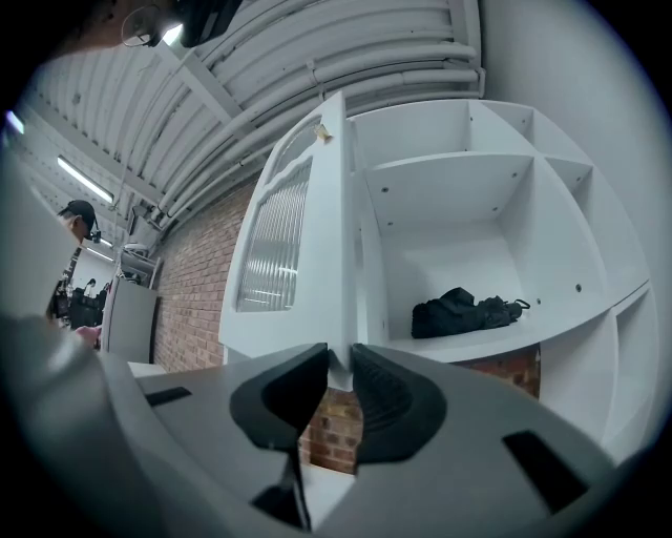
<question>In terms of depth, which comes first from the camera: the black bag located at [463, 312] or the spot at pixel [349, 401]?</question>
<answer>the black bag located at [463, 312]</answer>
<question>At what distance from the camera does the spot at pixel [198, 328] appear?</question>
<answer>approx. 78.5 cm</answer>
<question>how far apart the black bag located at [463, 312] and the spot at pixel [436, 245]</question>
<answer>approx. 21.5 cm</answer>
